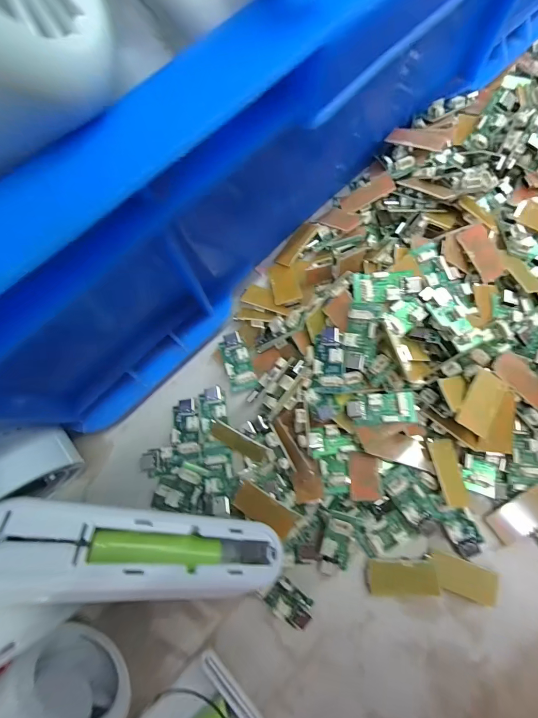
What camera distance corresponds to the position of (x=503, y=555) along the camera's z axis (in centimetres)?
15.6

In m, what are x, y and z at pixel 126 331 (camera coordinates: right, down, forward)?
(-0.068, -0.013, 0.157)

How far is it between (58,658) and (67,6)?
207 mm

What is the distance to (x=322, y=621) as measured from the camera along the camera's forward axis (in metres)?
0.153

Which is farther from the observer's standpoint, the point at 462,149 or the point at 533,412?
the point at 462,149

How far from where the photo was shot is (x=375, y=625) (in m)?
0.153

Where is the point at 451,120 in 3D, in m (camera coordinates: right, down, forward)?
(0.107, -0.139, 0.192)

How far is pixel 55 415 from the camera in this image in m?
0.155

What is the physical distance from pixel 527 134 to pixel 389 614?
0.267 meters

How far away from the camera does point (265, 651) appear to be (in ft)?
0.508

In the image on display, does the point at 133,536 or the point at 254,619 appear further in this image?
the point at 254,619

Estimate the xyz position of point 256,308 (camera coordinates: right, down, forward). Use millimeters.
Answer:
(-7, -29, 186)

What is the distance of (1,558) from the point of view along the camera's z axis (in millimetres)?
97

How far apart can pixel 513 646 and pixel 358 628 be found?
0.067m

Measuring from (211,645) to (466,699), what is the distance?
0.114 meters

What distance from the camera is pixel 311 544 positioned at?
161mm

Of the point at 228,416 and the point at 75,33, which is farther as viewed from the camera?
the point at 228,416

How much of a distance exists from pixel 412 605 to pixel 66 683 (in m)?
0.151

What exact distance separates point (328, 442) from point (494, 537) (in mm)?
90

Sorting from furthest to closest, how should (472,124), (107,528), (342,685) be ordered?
1. (472,124)
2. (342,685)
3. (107,528)

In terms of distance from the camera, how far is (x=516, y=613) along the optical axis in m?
0.149

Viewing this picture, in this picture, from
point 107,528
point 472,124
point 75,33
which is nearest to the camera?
point 75,33

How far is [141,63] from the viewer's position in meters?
0.094
